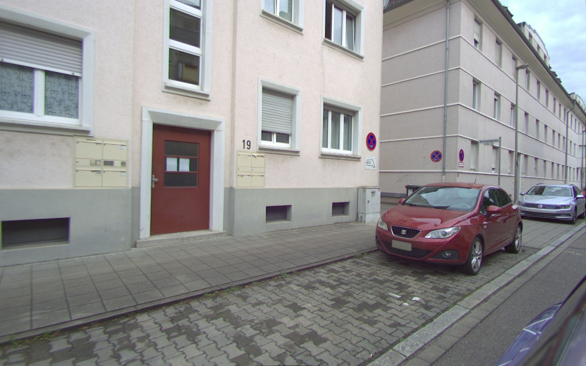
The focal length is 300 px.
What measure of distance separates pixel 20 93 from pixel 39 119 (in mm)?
423

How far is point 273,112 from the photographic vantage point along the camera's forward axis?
7605 mm

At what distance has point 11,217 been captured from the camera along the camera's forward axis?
14.2 feet

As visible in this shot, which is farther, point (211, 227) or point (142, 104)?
point (211, 227)

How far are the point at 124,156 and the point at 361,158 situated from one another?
6870 millimetres

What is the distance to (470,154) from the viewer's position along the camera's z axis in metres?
14.8

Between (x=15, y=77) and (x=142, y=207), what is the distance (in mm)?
2642

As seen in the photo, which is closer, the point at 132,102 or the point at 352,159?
the point at 132,102

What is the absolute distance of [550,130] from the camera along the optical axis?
2704cm

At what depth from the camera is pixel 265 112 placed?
747 centimetres

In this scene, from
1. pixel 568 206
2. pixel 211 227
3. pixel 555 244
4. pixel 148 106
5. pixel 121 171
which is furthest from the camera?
pixel 568 206

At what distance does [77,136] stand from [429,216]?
5837 mm

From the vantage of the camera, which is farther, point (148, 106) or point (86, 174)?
point (148, 106)

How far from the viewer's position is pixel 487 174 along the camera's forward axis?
16.5 metres

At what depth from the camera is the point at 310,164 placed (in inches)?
324

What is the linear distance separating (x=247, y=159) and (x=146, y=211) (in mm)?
2380

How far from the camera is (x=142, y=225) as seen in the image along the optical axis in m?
5.62

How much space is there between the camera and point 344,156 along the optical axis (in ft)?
29.9

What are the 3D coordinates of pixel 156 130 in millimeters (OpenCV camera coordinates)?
(-2604, -928, 5953)

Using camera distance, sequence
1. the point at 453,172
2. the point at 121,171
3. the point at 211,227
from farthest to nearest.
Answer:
the point at 453,172 > the point at 211,227 > the point at 121,171

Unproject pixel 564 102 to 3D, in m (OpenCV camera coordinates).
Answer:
(28.65, -7.75, 31.47)

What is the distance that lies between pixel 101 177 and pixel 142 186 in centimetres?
69

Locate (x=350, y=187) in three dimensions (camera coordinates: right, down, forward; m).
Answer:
(1.88, 0.23, 9.31)
